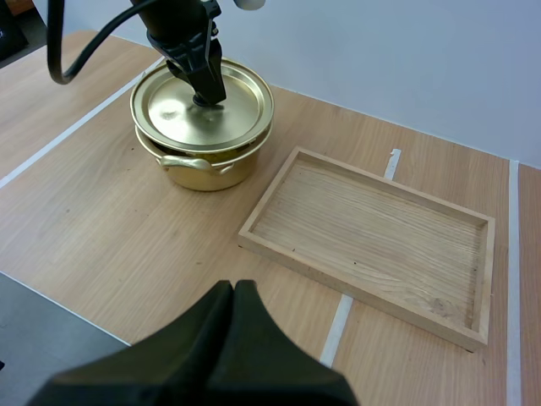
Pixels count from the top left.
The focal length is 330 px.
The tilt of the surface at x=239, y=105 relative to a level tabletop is 10°.
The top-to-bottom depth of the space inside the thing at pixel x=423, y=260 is 1.7 centimetres.
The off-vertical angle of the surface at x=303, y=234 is 90°.
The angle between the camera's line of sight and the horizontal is 52°.
